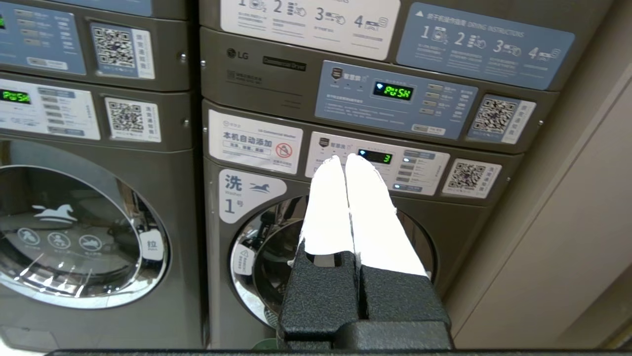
Let me know the depth of the surface at x=562, y=290.

32.8 inches

Estimate depth: the surface at x=459, y=71.

21.9 inches

Which has the larger distance to the camera, the surface at x=63, y=150 or the surface at x=82, y=59?

The surface at x=63, y=150

Tell me which of the surface at x=196, y=258 and the surface at x=356, y=75 sits nearer to the lens.

The surface at x=356, y=75

What's the distance to the surface at x=387, y=48 from the camera position?

21.2 inches

What's the spatial distance between the surface at x=562, y=290 and the surface at x=63, y=150?

49.0 inches

